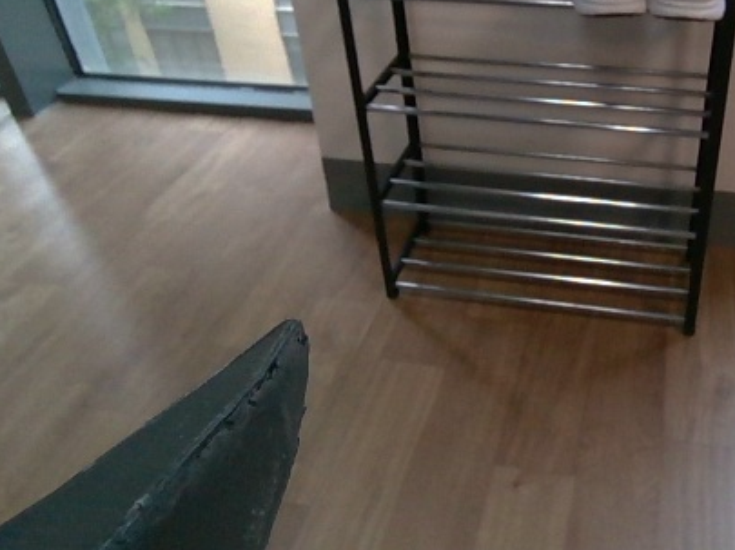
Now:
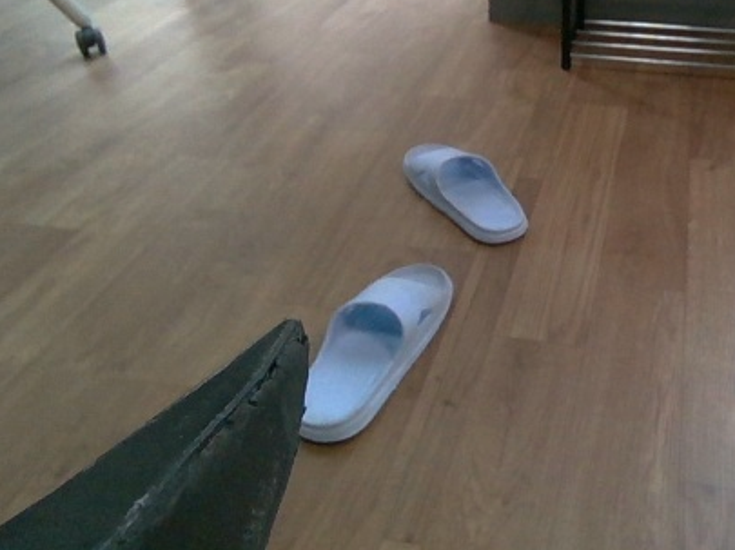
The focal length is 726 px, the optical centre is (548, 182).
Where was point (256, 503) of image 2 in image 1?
on the gripper
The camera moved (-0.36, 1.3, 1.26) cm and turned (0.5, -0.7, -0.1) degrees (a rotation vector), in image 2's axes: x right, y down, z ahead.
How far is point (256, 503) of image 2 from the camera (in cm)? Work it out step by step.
Same point in image 1: it moves with the camera, so can't triangulate
Depth ≈ 8.5 cm
